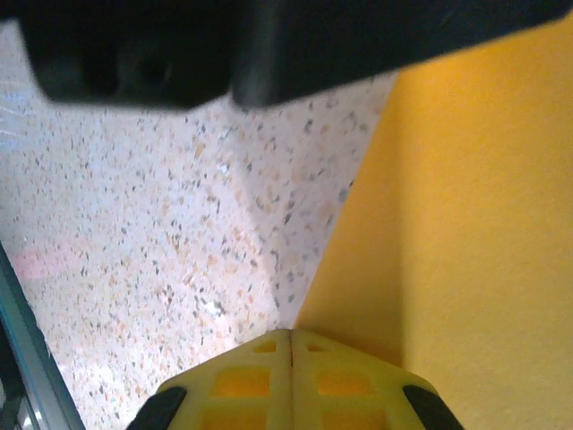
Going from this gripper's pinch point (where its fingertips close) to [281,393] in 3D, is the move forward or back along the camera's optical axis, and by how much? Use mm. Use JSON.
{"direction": "back", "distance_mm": 32}

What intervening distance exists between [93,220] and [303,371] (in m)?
0.144

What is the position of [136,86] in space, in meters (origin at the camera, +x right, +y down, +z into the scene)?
(-0.016, -0.014, 0.036)

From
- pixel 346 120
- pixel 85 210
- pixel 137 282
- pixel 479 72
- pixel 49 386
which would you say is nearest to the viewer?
pixel 479 72

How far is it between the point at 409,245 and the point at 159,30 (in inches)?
2.30

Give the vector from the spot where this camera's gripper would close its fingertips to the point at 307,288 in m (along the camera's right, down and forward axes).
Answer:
(0.004, -0.016, 0.001)

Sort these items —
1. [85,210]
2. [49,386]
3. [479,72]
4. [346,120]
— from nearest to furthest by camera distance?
[479,72]
[346,120]
[85,210]
[49,386]

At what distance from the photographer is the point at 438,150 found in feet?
0.220

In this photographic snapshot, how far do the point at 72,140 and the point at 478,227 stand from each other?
0.194 metres

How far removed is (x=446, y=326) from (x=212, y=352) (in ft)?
0.257

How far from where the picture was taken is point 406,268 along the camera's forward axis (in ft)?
0.239

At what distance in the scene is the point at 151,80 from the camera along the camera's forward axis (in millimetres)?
36

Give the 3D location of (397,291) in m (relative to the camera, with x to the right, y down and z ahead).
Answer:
(0.023, 0.016, 0.075)

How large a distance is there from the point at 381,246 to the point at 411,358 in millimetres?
24

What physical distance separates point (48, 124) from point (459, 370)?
0.771 feet

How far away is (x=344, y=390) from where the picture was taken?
71 mm

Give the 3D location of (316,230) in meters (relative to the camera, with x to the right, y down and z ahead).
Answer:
(0.007, 0.003, 0.092)

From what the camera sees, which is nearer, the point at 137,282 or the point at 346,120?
the point at 346,120

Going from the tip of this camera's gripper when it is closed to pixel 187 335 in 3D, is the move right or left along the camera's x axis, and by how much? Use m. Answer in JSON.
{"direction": "left", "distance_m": 0.037}

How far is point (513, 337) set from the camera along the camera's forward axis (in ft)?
0.203

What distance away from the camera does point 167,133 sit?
13.1 cm

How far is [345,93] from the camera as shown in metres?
0.086

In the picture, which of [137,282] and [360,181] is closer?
[360,181]

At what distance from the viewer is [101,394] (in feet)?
0.552

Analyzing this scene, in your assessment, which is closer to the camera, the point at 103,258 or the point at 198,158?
the point at 198,158

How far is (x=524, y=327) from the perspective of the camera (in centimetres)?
6.1

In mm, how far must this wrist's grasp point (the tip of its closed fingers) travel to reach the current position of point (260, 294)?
19
